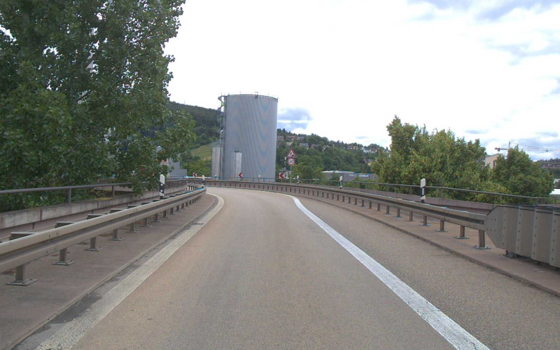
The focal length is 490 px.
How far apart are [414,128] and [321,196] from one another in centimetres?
747

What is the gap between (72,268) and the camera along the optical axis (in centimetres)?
729

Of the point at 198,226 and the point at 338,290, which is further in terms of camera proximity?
the point at 198,226

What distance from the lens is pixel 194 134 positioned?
14590 millimetres

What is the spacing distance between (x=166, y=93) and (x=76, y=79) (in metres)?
3.66

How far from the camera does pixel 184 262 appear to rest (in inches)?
327

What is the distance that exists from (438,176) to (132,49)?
19231 millimetres

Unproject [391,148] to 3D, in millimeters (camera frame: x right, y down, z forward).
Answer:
(7293, -1688, 32162)

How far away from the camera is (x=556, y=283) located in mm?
6784

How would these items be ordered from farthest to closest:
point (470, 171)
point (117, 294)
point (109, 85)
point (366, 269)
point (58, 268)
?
1. point (470, 171)
2. point (109, 85)
3. point (366, 269)
4. point (58, 268)
5. point (117, 294)

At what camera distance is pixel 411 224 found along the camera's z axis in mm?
14409

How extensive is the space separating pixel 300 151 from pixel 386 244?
30165 mm

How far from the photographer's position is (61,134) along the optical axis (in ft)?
35.1

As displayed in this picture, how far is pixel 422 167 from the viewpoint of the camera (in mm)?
27699

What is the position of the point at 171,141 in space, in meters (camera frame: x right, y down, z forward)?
(-3.26, -0.96, 14.79)

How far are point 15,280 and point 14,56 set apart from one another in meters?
6.54

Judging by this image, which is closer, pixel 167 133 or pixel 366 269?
pixel 366 269

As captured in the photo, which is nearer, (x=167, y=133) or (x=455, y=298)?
(x=455, y=298)

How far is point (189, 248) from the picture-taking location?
9.98 m

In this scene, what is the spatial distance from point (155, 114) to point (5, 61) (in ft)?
13.1

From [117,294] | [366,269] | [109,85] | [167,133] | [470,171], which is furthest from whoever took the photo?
[470,171]

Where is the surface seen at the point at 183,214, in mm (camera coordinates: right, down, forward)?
(-3426, 1324, 17533)

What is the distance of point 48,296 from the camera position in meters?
5.74
